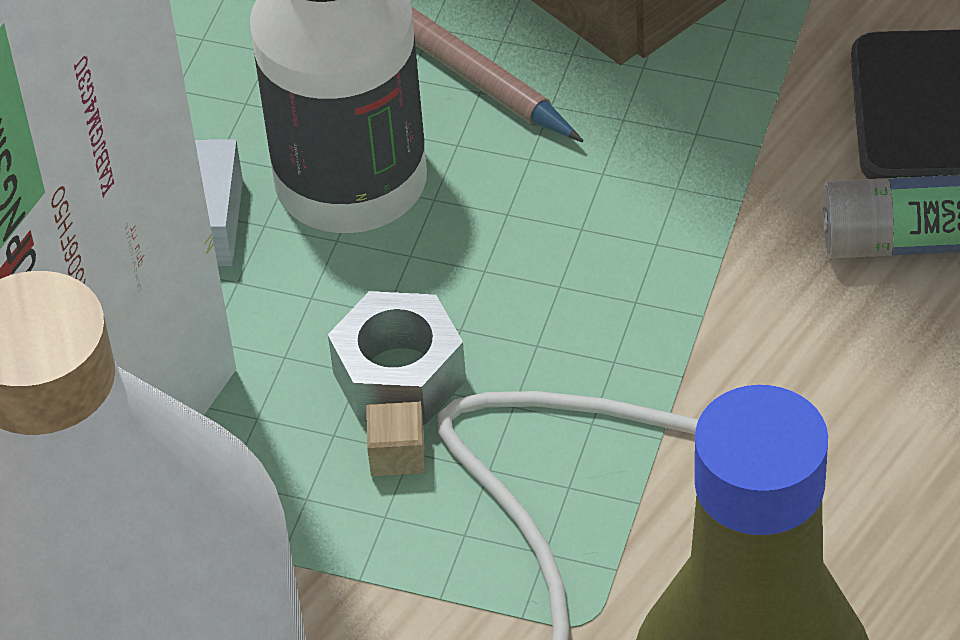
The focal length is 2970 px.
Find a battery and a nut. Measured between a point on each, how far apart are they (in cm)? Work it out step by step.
Battery: at (892, 216), depth ~ 98.5 cm
Nut: at (395, 330), depth ~ 98.1 cm
Difference in the image plane ~ 16.9 cm
Depth difference = 98.5 - 98.1 = 0.4 cm
Total distance = sqrt(difference in the image plane**2 + depth difference**2) = sqrt(16.9**2 + 0.4**2) = 16.9 cm
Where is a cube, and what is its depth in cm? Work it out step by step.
Location: (395, 439)
Opposite edges: (394, 403), (396, 474)
Apparent span = sqrt((396 - 394)**2 + (474 - 403)**2) = 71 px
Physical span ~ 2.3 cm
Depth = focal length * physical span / apparent span = 2970 * 2.3 / 71 = 96.2 cm
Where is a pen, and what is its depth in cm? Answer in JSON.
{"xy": [488, 76], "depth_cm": 105.3}
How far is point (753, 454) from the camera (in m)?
0.667
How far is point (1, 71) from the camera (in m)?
0.781
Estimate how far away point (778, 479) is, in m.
0.662
